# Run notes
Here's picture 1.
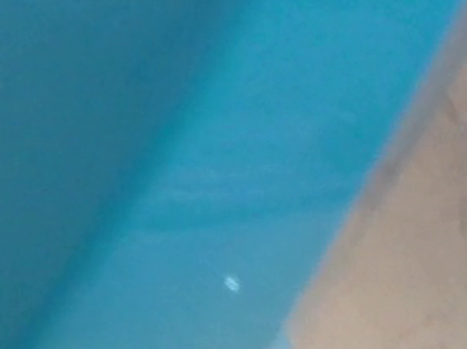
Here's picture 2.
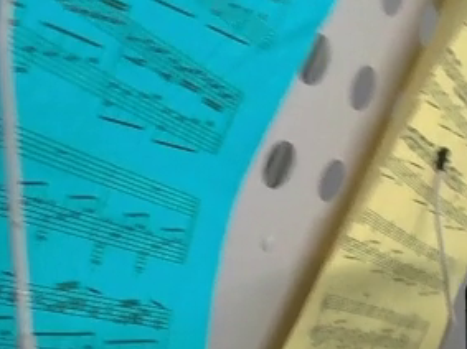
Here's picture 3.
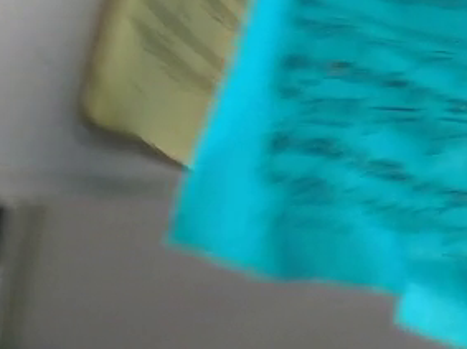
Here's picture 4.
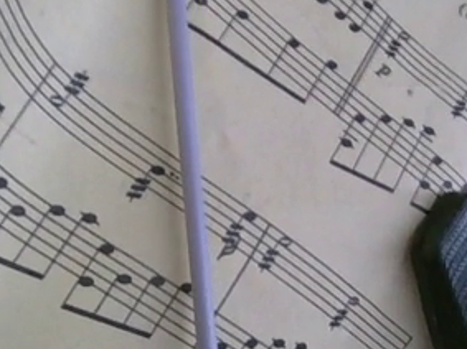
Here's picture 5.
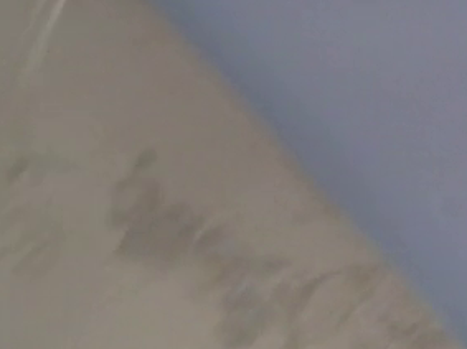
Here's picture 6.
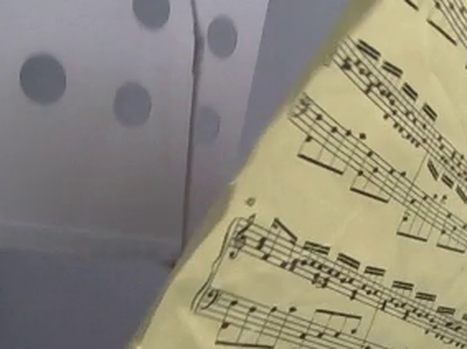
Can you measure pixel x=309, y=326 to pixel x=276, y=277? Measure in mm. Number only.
19

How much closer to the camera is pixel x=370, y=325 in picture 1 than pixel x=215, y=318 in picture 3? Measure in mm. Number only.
586

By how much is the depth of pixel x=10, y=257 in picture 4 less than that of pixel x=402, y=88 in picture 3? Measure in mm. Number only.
160

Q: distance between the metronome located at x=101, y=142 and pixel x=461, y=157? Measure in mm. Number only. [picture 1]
378

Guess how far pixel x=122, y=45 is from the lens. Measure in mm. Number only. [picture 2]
181

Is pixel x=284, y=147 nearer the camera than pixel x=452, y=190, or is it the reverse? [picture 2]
pixel x=284, y=147

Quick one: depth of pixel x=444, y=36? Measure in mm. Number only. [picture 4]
118

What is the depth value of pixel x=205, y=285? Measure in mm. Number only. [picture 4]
94

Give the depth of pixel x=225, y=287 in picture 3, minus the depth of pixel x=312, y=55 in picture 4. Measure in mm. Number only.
746

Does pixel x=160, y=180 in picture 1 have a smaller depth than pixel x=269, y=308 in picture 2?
Yep.

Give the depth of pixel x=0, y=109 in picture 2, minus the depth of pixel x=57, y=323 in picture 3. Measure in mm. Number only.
-804

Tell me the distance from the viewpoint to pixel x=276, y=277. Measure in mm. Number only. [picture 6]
154

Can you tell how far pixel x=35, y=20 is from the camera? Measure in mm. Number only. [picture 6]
257

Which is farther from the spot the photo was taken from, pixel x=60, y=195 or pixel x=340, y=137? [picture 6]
pixel x=60, y=195

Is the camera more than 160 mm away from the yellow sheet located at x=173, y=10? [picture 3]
Yep.

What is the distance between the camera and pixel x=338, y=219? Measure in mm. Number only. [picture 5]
585

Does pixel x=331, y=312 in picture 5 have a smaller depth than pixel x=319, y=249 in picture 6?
Nope.

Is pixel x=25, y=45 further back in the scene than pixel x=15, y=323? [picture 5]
Yep.

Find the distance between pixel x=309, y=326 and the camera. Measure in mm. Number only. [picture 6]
163

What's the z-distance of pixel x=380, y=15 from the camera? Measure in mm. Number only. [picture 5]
606

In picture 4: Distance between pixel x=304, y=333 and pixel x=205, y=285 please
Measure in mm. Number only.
21

